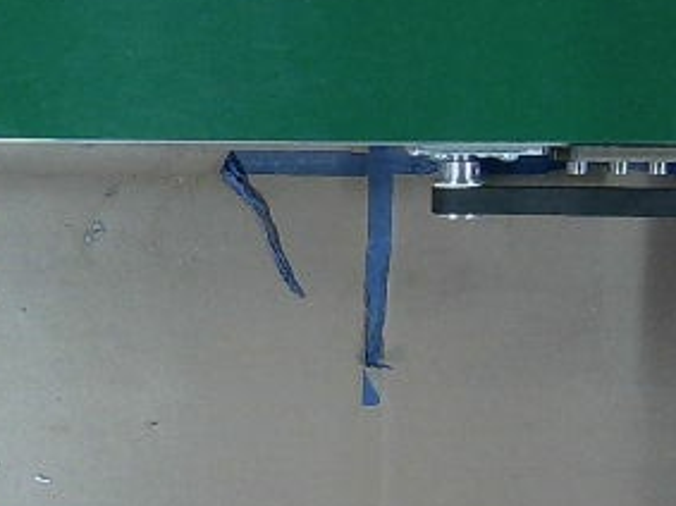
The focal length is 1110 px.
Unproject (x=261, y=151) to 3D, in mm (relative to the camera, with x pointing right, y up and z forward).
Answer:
(-31, 42, 457)

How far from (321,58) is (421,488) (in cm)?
19.4

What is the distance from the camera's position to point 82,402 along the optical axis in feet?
1.510

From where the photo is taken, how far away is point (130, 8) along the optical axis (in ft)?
1.244

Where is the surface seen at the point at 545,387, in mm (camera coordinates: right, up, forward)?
(88, -57, 474)

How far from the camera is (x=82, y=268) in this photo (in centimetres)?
45.5

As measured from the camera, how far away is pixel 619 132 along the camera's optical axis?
395 mm

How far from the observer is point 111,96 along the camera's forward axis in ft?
1.248

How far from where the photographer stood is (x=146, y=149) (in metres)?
0.453

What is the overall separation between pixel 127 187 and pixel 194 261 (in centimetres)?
4.1

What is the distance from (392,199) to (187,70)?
0.116m

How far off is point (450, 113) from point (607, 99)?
55 mm

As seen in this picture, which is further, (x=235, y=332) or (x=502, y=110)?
(x=235, y=332)

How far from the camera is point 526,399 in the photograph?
0.474 metres

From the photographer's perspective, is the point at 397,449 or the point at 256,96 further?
the point at 397,449

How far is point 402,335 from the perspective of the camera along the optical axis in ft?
1.534

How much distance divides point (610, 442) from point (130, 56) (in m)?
0.259

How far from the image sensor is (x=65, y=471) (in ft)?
1.517

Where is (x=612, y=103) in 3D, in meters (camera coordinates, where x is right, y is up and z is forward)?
(0.095, 0.052, 0.395)

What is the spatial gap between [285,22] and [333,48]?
0.019 m

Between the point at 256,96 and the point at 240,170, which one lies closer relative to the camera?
the point at 256,96
